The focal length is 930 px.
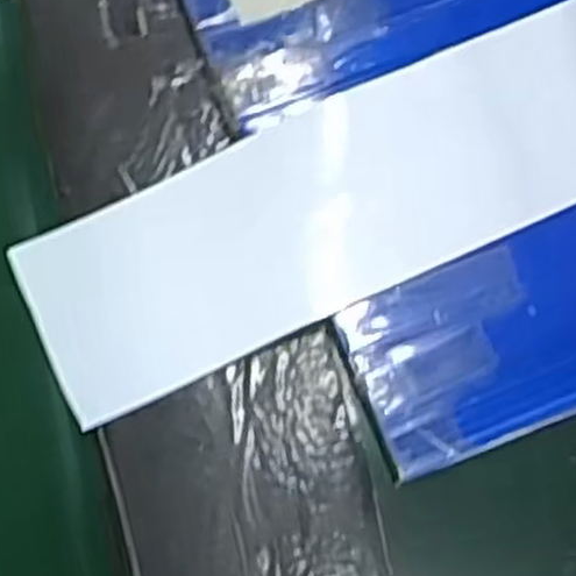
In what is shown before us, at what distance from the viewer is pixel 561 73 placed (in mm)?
317

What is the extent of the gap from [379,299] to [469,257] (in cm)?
3.2

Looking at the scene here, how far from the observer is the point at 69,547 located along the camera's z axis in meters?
0.583

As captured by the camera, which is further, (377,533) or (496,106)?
(496,106)

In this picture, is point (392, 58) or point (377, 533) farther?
point (392, 58)

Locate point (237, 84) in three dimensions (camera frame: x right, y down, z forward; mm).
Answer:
(-17, -68, 318)

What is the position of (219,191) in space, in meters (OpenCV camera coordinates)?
(-0.022, -0.031, 0.307)

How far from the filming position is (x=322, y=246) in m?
0.299

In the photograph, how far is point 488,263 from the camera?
0.298m

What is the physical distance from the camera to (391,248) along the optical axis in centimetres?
29.8

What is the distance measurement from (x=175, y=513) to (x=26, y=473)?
1.195 ft

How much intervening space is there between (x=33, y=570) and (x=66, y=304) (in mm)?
326

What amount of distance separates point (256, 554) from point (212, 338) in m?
0.069

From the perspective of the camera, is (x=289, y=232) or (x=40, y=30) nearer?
(x=289, y=232)

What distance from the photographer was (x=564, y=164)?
0.308 m

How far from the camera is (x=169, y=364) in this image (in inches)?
11.64

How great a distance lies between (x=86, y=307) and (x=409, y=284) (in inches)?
4.09

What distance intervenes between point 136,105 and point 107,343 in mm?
83

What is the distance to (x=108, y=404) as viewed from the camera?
0.294 meters

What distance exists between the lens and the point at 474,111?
0.312 meters

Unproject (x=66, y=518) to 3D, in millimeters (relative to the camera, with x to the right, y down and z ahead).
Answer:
(-143, 149, 599)
